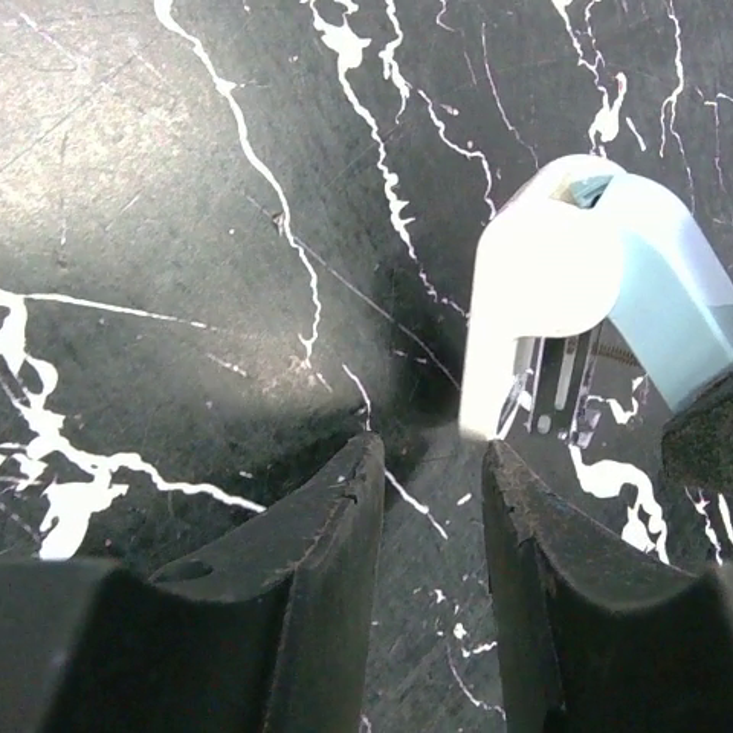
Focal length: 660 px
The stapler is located 60 mm from the end effector's fingertips.
